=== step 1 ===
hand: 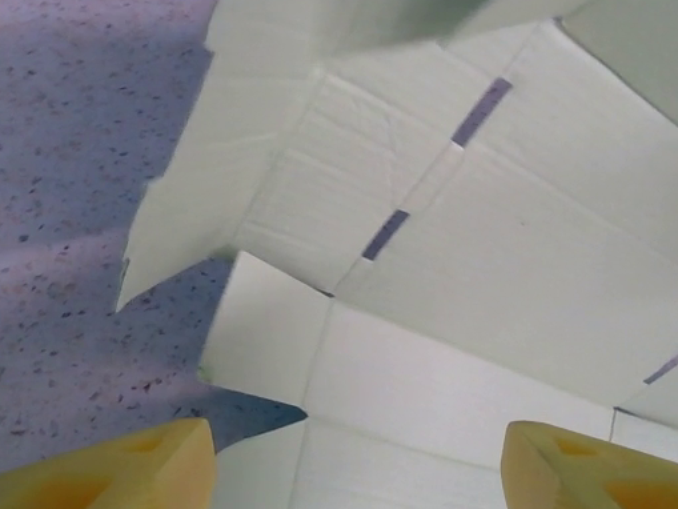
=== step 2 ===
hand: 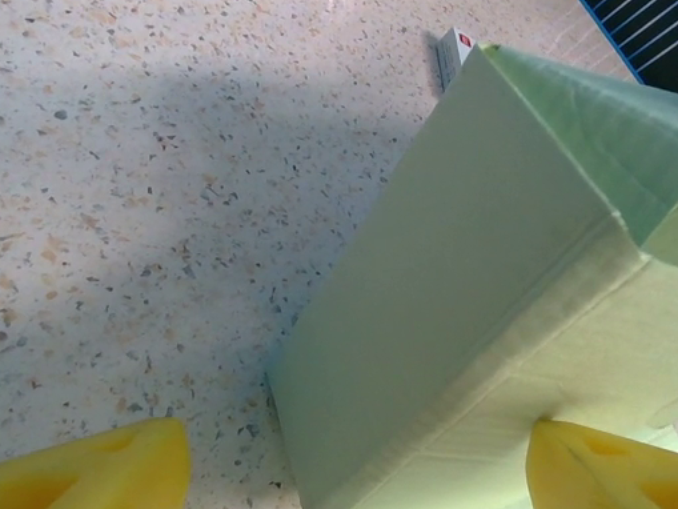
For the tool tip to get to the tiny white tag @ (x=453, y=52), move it 5cm to the right, 4cm up and 24cm forward.
